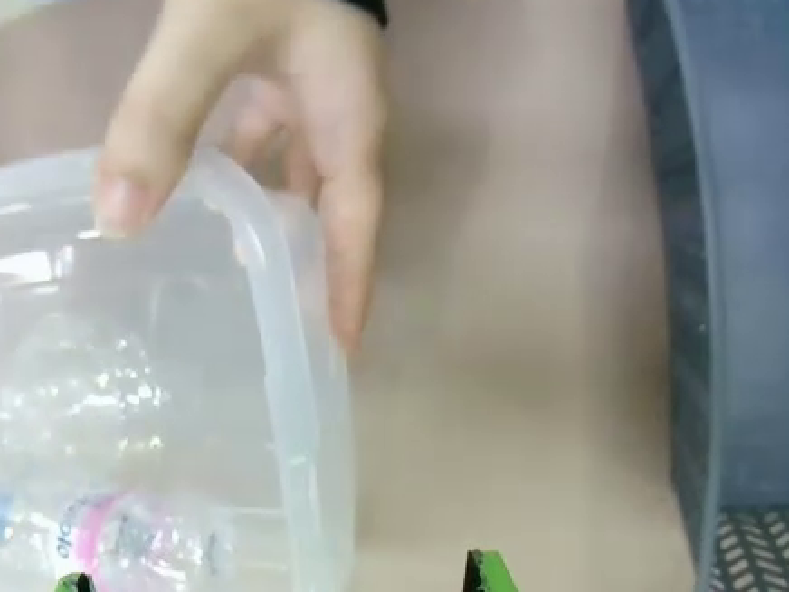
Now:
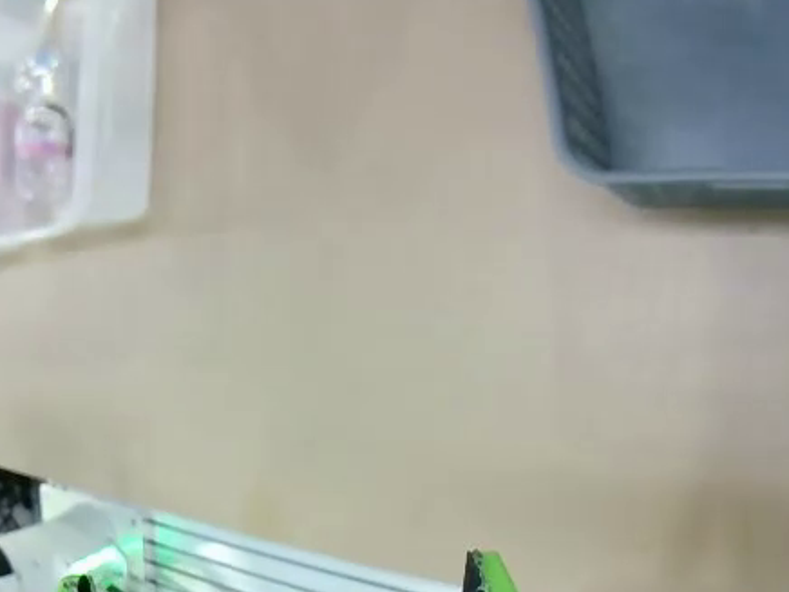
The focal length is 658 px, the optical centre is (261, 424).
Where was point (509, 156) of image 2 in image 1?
[547, 439]
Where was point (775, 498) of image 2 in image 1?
out of view
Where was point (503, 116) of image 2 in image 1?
[544, 386]
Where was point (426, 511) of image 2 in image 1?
out of view
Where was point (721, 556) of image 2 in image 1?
out of view
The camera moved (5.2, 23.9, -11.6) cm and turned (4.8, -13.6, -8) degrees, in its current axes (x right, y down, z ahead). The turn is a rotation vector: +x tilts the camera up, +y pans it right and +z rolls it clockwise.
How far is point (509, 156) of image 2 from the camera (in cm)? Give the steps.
In image 1: (547, 439)
Lens distortion: too large to triangulate
Estimated depth ≈ 39.4 cm
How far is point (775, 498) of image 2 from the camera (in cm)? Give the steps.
In image 1: out of view, so can't triangulate
Estimated depth ≈ 31.7 cm
